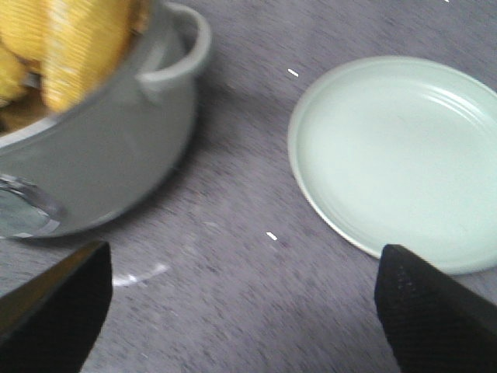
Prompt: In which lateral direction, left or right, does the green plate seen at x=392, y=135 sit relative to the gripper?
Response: right

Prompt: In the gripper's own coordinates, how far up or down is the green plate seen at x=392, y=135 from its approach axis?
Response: It's 2.2 centimetres down.

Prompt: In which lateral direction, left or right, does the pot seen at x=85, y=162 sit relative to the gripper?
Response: left

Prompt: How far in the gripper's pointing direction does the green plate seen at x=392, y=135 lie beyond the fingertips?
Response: 23.7 centimetres along the approach axis.

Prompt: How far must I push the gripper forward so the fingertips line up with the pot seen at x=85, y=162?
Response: Close to 13.4 centimetres.

